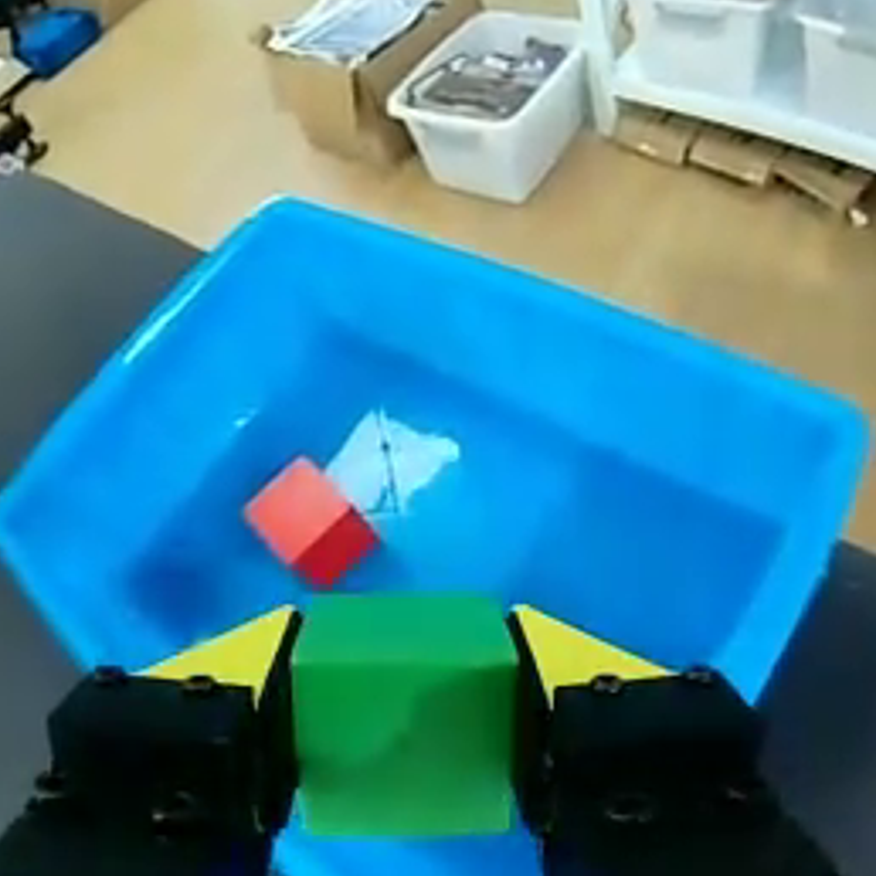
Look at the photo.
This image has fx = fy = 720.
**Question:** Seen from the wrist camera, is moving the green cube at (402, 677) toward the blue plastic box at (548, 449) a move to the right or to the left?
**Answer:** Right.

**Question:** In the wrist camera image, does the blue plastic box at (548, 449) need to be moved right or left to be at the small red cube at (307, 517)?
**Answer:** Left.

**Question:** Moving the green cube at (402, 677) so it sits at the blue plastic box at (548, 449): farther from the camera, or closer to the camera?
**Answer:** Farther.

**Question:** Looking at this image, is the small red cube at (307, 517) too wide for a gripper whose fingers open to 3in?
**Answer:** No.

